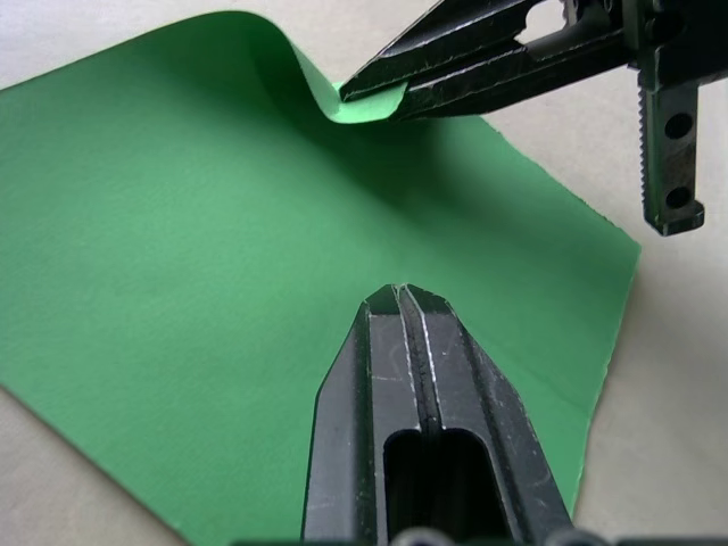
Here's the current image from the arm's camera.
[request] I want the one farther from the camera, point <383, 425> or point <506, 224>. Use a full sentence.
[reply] Seen from the camera, of point <383, 425> and point <506, 224> the further one is point <506, 224>.
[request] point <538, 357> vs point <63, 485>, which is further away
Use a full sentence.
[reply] Seen from the camera, of point <538, 357> and point <63, 485> the further one is point <538, 357>.
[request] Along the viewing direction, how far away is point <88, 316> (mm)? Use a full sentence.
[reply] Along the camera's viewing axis, point <88, 316> is 87mm out.
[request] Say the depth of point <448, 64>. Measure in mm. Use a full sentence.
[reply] The camera is separated from point <448, 64> by 113mm.
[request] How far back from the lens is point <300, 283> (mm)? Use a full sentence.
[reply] In this image, the depth of point <300, 283> is roughly 106mm.
